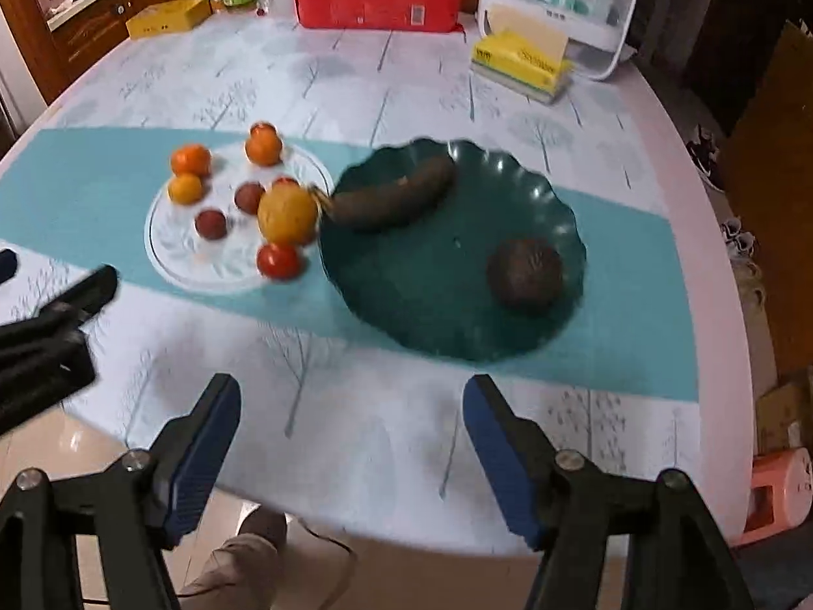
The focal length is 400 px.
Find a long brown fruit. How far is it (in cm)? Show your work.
Location: (396, 202)
Edge pixels: (388, 183), (403, 223)
Size in the image = sqrt((403 - 388)^2 + (223 - 183)^2) = 43 px
True size ≈ 3.8 cm
Distance from the camera = focal length * true size / size in the image = 400 * 3.8 / 43 = 35.3 cm
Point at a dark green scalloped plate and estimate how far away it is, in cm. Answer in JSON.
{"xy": [415, 309], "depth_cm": 31.6}
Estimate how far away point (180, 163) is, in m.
0.39
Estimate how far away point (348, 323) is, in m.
0.32
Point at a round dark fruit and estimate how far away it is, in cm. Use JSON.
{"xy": [524, 273], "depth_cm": 27.6}
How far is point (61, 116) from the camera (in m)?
0.54
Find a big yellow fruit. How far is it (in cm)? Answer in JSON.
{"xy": [287, 216], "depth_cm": 32.7}
